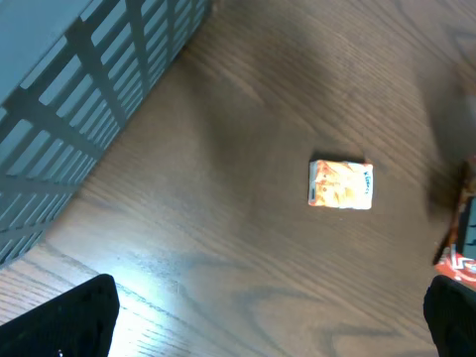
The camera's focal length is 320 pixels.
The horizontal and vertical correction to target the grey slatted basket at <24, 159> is 13 centimetres left and 1 centimetre up.
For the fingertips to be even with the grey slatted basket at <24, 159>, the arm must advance 9 centimetres.
